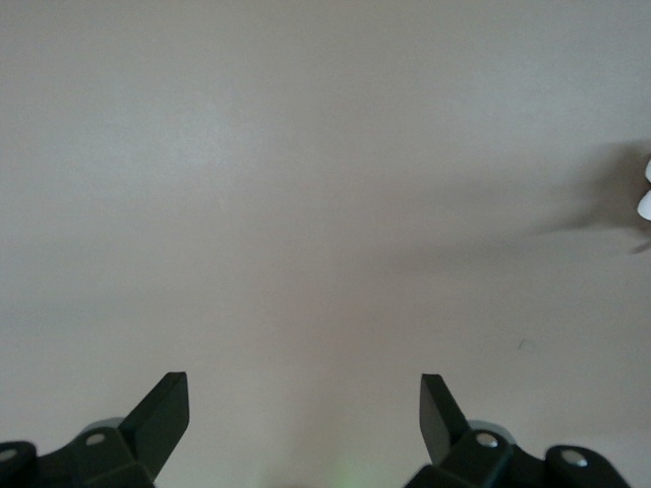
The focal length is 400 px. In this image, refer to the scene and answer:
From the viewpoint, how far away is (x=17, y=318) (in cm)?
59.9

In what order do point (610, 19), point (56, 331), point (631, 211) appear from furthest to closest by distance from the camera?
point (56, 331), point (631, 211), point (610, 19)

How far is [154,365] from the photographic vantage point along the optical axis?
0.616 m

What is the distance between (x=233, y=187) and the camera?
554 millimetres

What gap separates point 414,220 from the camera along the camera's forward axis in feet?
1.849

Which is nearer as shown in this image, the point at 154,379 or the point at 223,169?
the point at 223,169

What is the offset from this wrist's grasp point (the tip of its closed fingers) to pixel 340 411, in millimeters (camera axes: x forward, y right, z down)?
(468, 29, 200)

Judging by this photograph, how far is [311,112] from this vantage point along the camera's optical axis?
531mm

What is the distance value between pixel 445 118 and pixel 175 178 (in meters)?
0.381

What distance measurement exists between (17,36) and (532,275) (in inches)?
30.56

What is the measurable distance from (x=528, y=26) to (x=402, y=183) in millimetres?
255

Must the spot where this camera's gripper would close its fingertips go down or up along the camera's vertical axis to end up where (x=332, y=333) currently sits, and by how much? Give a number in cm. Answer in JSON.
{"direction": "down", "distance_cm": 6.8}

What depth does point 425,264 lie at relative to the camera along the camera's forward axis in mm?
577

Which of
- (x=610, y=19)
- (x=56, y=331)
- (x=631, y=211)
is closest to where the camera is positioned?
(x=610, y=19)

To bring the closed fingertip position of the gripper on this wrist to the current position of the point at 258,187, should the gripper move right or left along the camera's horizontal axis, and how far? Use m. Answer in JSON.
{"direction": "left", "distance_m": 0.088}

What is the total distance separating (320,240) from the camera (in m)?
0.570

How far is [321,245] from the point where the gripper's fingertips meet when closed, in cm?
41.3

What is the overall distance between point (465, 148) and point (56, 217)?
0.589 metres

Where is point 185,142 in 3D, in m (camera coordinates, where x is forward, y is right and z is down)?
(0.541, -0.197, -0.145)

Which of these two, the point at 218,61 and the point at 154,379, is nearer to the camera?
the point at 218,61

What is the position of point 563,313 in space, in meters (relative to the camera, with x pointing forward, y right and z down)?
(0.593, 0.355, 0.099)

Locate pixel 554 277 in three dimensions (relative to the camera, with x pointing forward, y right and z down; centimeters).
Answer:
(58.0, 33.5, 4.2)

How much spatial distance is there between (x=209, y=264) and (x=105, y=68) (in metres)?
0.296

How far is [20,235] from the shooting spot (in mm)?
570

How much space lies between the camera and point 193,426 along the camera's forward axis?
64.0cm

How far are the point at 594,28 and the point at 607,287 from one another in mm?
358

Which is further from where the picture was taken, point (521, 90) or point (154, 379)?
point (154, 379)
